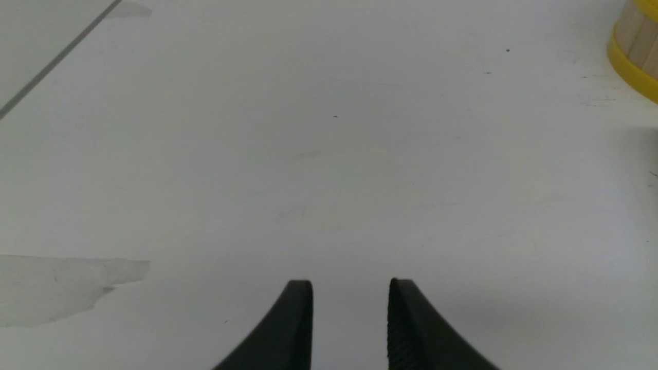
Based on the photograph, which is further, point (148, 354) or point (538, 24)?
point (538, 24)

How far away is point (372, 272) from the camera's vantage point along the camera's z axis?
0.263m

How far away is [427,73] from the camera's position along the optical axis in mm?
409

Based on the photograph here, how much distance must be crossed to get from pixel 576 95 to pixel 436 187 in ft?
0.536

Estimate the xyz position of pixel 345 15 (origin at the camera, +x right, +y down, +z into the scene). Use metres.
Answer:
(0.015, -0.187, 0.496)

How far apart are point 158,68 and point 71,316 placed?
0.844ft

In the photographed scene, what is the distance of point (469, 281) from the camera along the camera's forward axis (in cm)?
25.7

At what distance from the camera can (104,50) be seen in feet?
1.505

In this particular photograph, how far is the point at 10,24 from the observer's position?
0.510 metres

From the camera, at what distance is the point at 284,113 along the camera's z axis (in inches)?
14.75

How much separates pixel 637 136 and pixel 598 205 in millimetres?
86

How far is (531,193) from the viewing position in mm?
303

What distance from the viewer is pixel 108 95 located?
40.1 centimetres

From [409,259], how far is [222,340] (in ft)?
0.366

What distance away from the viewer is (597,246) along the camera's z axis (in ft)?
0.887

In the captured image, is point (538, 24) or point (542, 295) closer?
point (542, 295)

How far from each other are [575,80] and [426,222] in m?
0.212

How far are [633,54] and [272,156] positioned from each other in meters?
0.305

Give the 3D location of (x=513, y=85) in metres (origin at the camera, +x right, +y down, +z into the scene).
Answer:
(0.153, -0.089, 0.392)

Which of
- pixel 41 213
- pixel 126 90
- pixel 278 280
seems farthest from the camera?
pixel 126 90

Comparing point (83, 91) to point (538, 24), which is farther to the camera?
point (538, 24)

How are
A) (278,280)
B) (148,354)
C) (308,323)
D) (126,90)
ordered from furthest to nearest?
(126,90), (278,280), (148,354), (308,323)

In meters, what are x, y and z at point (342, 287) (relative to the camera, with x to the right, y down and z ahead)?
(0.006, 0.053, 0.257)
